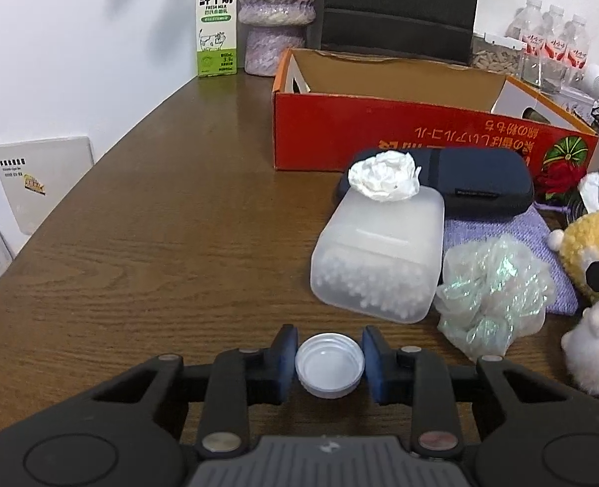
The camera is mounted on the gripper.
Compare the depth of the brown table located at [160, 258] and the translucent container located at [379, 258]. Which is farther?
brown table

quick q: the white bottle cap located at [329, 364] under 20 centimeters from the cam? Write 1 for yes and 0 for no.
1

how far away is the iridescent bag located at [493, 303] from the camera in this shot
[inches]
6

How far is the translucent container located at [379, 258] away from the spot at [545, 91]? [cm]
62

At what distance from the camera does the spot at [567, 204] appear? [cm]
27

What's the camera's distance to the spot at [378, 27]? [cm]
53

